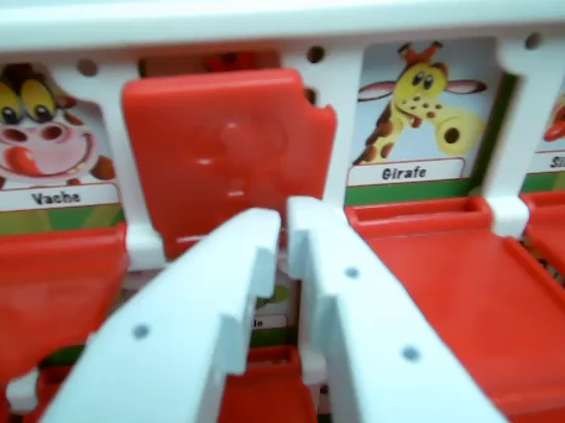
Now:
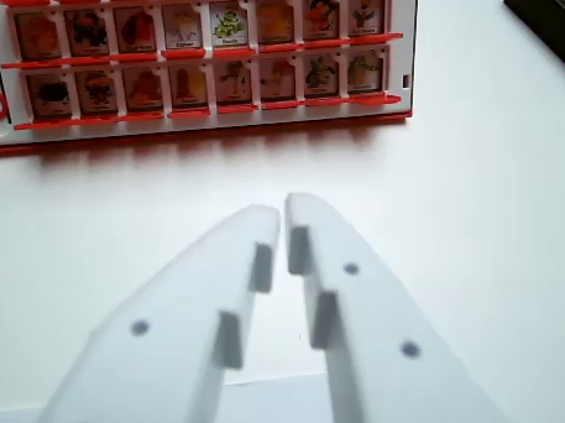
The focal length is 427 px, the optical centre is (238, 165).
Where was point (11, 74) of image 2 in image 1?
out of view
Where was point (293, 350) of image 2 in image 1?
out of view
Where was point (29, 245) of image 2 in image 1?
out of view
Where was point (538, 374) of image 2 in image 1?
out of view
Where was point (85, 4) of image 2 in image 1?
out of view
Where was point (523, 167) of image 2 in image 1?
out of view
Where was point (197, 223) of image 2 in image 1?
out of view
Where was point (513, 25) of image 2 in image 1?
out of view
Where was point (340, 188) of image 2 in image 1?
out of view
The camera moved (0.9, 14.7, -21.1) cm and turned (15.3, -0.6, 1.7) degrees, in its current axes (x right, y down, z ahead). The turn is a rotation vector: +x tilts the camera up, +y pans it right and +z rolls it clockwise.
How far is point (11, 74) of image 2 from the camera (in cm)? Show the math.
Match in image 1: out of view, so can't triangulate
Estimated depth ≈ 28.3 cm
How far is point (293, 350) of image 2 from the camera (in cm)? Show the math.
Match in image 1: out of view, so can't triangulate
Estimated depth ≈ 23.3 cm
